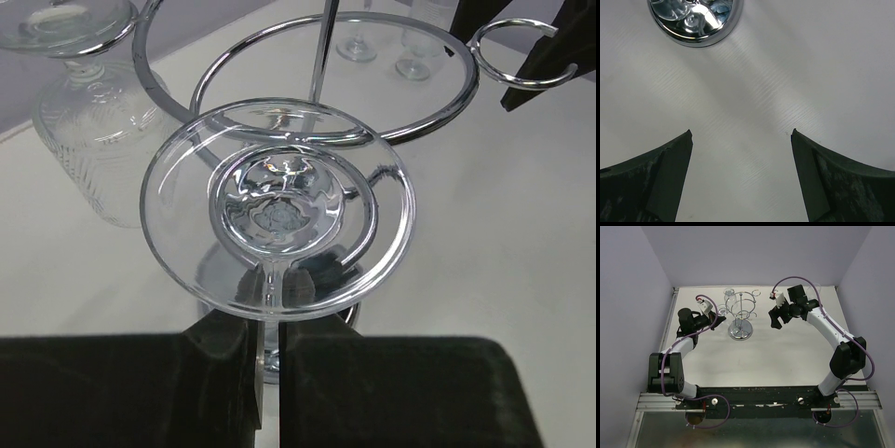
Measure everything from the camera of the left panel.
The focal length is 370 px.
Q: How far is point [410, 264] from where the picture was taken? Give it in centimeters. A rough figure will do.
A: I'd say 37 centimetres.
Q: Tell me if point [278, 107] is farther away than point [72, 78].
A: no
Q: Taking point [478, 424] as the closer one, how much farther is point [61, 267]? Give it in centimeters. A rough figure will do.
A: My estimate is 30 centimetres.
Q: between point [369, 154] and point [46, 222] which is further from camera
A: I'd go with point [46, 222].
Q: Estimate how far point [61, 267] lies from point [478, 424] in the physical scene. Give it in centimeters. A rough figure will do.
A: It's about 38 centimetres.
